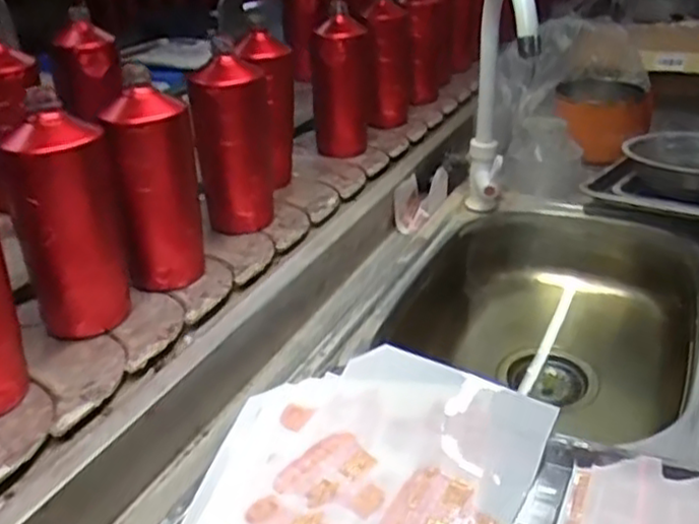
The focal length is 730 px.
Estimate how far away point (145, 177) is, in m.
0.675
